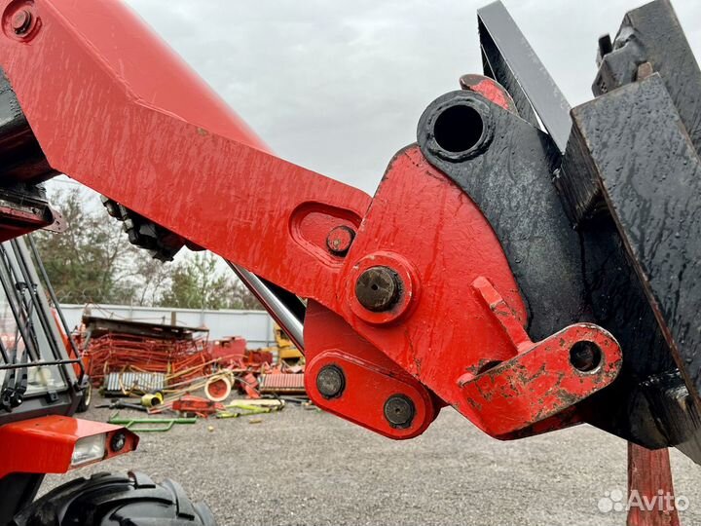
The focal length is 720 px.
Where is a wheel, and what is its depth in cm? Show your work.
Position in the image: (115, 504)
Endpoints: (16, 515), (202, 504)
Size in pixels = sqrt((202 - 16)^2 + (515 - 504)^2) = 186 px
Physical size ≈ 65.0 cm
Depth = focal length * physical size / size in pixels = 720 * 65.0 / 186 = 251.6 cm
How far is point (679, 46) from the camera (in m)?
1.758
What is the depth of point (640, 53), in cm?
176.0
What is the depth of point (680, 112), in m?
1.757
